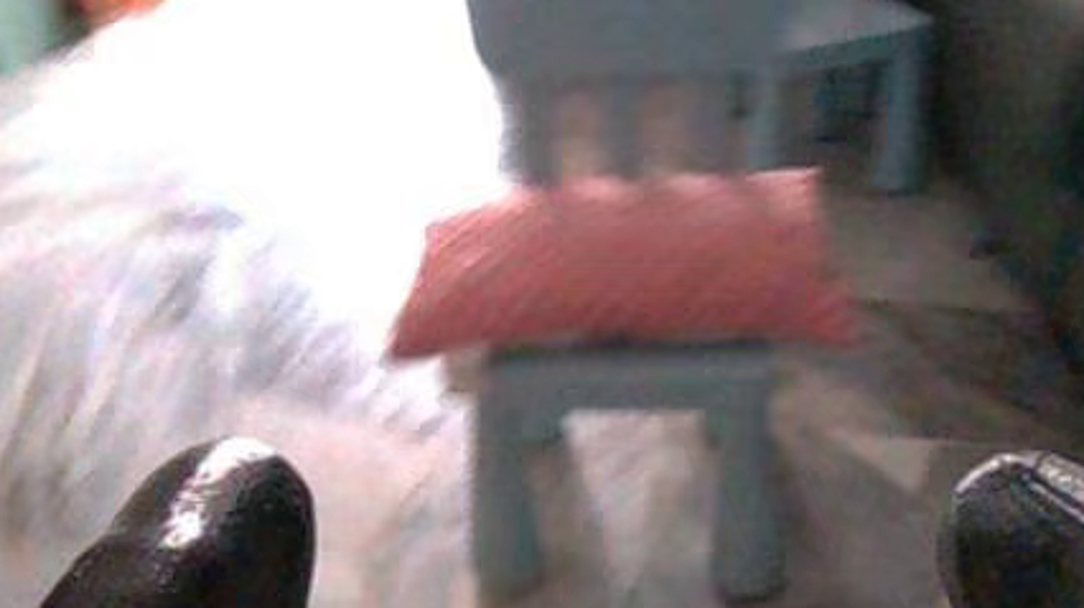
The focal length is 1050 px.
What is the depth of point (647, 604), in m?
1.15
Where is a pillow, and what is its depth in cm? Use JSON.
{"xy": [627, 263], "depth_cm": 97.7}
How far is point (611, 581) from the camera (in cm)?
118.2
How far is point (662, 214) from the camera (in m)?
1.03
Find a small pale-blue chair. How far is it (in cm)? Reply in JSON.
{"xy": [627, 100], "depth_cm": 111.0}
